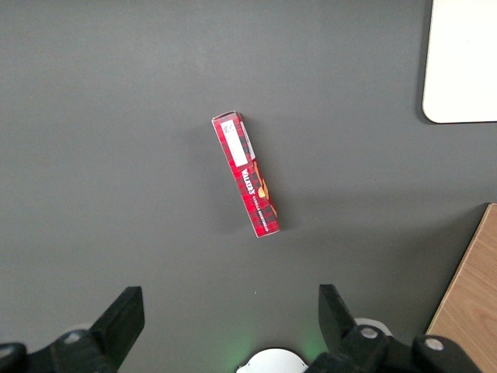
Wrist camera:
Q: Would pulling the tray near (463, 66) to the right bring it closer to the centre of the photo?
A: no
Q: As a diptych made by cutting this image in two, which panel shows the part of the tray near (463, 66), left or right?
A: right
